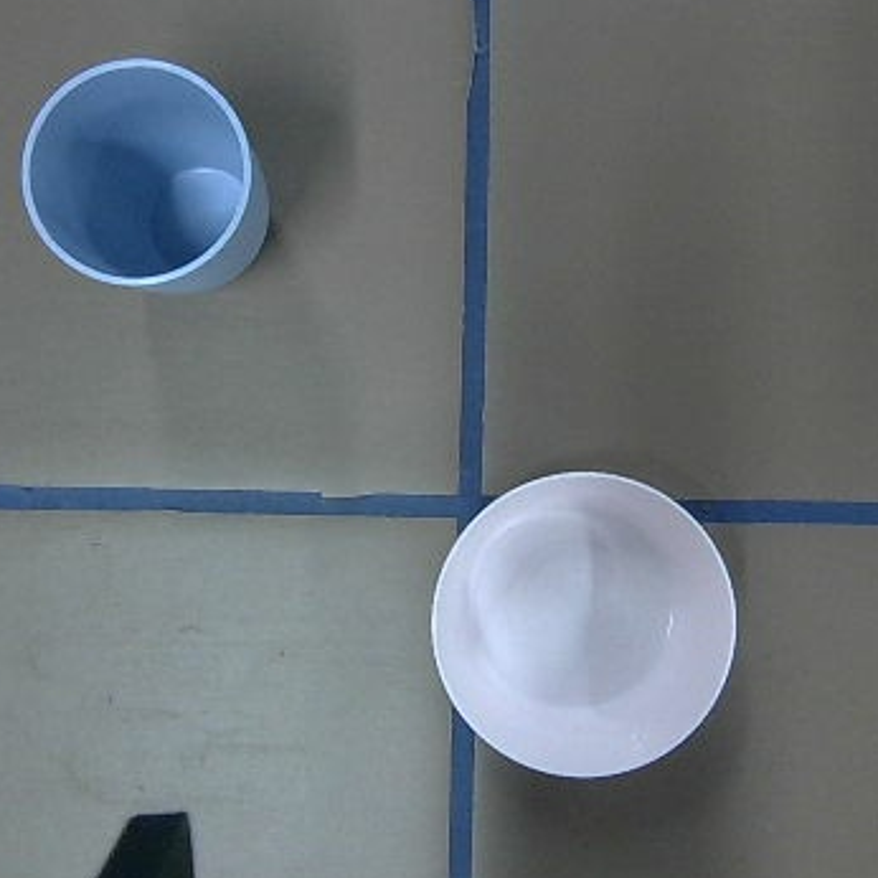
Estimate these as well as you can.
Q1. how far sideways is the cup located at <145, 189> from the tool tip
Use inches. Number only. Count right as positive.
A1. -5.7

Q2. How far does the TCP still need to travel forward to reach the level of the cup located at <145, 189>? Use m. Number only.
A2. 0.353

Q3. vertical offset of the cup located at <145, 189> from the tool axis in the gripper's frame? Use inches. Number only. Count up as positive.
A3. 4.4

